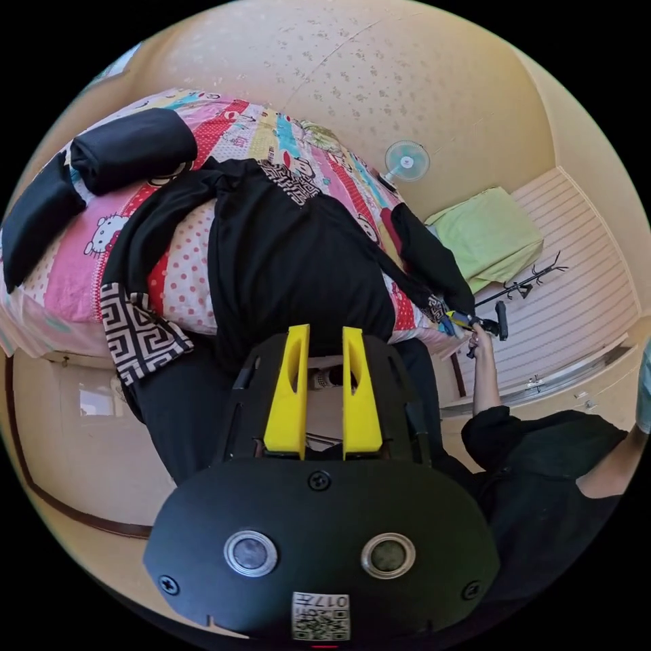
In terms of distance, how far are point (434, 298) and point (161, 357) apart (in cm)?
91.7

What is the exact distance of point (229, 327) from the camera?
29.5cm

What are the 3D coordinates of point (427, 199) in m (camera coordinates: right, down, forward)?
(1.341, -1.802, 2.001)

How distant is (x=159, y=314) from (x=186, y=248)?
119 millimetres

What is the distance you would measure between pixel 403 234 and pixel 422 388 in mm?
589

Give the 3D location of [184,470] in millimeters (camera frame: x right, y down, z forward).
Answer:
(-198, 189, 177)

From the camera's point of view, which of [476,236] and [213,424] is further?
[476,236]

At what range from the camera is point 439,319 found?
0.810 m

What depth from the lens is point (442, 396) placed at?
7.372ft

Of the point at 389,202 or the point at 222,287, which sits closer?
the point at 222,287

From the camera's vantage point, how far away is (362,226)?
730 millimetres

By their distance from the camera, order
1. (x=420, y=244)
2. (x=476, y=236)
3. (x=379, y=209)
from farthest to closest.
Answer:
1. (x=476, y=236)
2. (x=379, y=209)
3. (x=420, y=244)

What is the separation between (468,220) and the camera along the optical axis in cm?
190.7

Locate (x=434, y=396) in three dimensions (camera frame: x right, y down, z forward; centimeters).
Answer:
(34.2, 20.4, 54.3)

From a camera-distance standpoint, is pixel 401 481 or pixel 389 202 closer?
pixel 401 481

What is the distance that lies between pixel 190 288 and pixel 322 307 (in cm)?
26.4

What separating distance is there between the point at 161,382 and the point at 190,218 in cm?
29.8

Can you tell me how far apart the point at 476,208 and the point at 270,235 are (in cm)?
300.4

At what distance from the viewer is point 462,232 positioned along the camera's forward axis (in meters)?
1.977

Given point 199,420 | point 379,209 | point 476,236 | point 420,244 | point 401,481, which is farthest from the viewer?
point 476,236

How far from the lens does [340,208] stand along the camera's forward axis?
24.77 inches

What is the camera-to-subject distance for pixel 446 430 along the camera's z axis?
1675mm

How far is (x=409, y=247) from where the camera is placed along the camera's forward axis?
62.1cm
